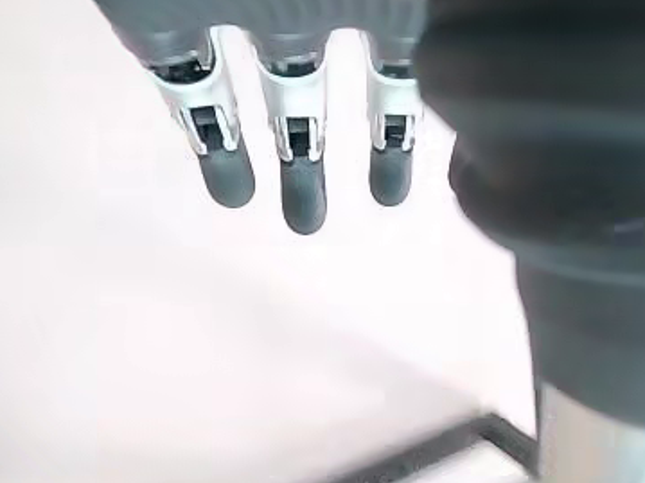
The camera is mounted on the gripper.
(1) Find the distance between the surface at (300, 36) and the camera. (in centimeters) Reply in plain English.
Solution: The surface at (300, 36) sits about 10 cm away.
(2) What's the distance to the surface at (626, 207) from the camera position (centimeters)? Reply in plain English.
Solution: Roughly 5 cm from the viewpoint.
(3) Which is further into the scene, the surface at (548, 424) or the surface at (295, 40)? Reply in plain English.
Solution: The surface at (295, 40) is deeper.
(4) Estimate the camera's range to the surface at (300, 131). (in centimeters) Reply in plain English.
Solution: The surface at (300, 131) sits about 15 cm away.
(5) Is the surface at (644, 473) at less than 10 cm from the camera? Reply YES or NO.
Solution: YES
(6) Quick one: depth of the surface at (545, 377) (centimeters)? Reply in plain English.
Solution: Roughly 6 cm.
